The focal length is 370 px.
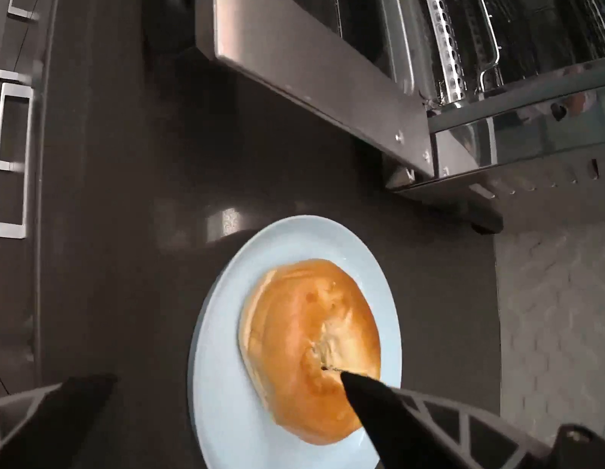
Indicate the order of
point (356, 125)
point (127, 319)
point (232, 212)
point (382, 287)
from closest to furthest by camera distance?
point (127, 319) < point (356, 125) < point (232, 212) < point (382, 287)

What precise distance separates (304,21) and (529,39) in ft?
1.66

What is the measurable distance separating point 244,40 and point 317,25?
0.06 meters

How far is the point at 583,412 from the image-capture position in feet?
1.52

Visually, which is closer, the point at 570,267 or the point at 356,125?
the point at 356,125

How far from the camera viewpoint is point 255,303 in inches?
7.48

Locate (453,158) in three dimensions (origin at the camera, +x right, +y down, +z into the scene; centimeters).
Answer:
(10.2, -5.1, 26.5)

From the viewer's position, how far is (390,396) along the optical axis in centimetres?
9.3

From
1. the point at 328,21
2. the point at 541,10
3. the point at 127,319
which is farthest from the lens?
the point at 541,10

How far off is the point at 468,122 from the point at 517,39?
1.263 feet

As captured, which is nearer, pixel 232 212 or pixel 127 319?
pixel 127 319

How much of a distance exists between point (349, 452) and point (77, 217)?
231 millimetres

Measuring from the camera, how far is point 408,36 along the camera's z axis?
27.3 centimetres

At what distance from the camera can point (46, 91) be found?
0.468 ft

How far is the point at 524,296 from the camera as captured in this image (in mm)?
538

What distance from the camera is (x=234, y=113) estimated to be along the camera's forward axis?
0.733 feet

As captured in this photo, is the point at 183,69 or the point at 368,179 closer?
the point at 183,69

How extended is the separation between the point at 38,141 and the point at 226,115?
0.351ft

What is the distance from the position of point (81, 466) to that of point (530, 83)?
1.040 ft

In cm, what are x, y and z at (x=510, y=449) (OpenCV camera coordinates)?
(4.3, 4.1, 6.9)

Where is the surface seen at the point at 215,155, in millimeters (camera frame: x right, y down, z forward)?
(-47, -45, 207)

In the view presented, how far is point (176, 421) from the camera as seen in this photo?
16.1 centimetres

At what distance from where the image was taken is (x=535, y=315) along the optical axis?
0.53m
